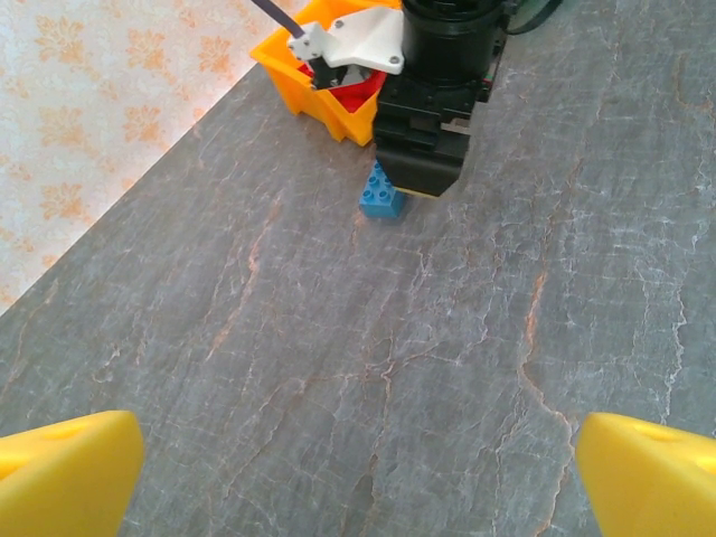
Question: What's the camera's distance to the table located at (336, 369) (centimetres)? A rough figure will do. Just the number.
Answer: 34

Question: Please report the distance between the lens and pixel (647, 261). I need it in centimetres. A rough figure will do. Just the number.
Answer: 29

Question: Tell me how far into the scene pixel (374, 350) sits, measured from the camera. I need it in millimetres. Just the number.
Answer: 334

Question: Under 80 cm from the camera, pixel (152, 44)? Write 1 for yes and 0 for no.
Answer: 1

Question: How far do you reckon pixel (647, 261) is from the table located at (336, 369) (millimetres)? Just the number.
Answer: 231

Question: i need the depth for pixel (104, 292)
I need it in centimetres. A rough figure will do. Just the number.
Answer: 49

